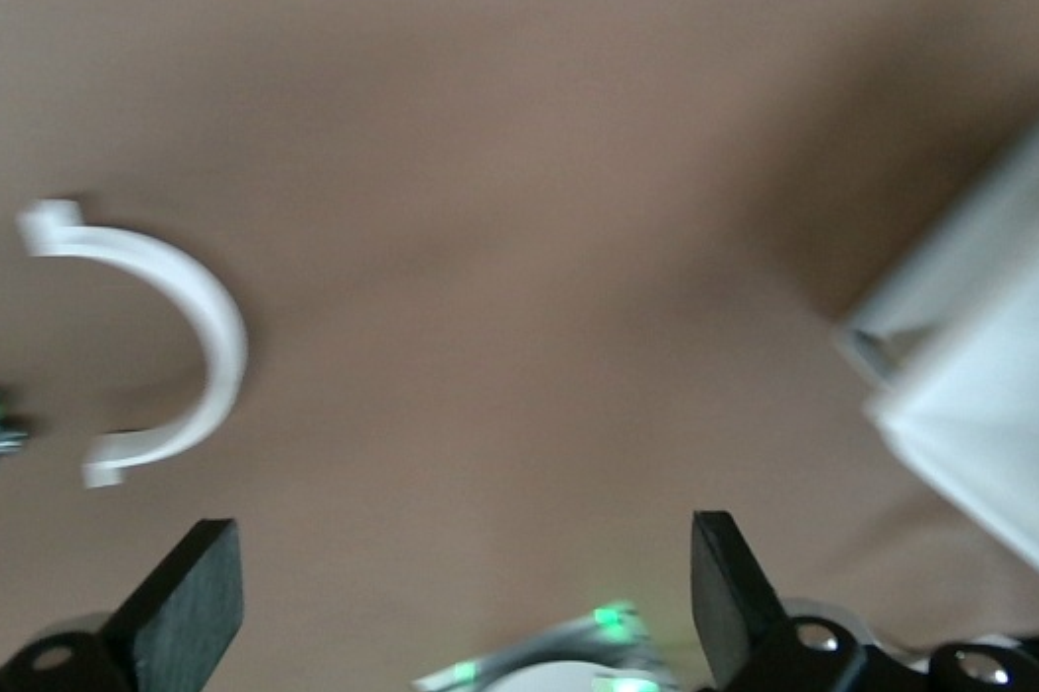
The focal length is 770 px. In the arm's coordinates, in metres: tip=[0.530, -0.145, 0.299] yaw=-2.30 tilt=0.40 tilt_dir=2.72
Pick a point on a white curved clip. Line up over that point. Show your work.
White curved clip: at (54, 233)
Going straight down, the gripper lands at: (429, 115)
Error right in the image ≈ -0.215 m
Error up in the image ≈ -0.052 m
Image right, in the arm's axes = (cos(yaw), sin(yaw)) = (cos(-2.30), sin(-2.30)) = (-0.666, -0.746)
Image up, in the arm's axes = (-sin(yaw), cos(yaw)) = (0.746, -0.666)
Move = error right × image right + error up × image up = -0.215 × (-0.666, -0.746) + (-0.052) × (0.746, -0.666) = (0.104, 0.195) m
New position = tip + move = (0.530, -0.145) + (0.104, 0.195) = (0.634, 0.050) m
Distance to move = √(0.104² + 0.195²) = 0.221 m
Lined up already (within 0.02 m)? 0.221 ≥ 0.02, so no
